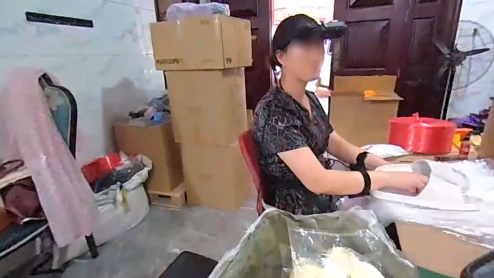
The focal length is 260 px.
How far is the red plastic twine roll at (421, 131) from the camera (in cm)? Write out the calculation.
Opposite edges: (388, 128), (452, 141)
Physical size ≈ 31.1 cm
Apparent size = sqrt((452 - 388)^2 + (141 - 128)^2) = 65 px
Distance = focal length * physical size / apparent size = 260 * 31.1 / 65 = 124.4 cm
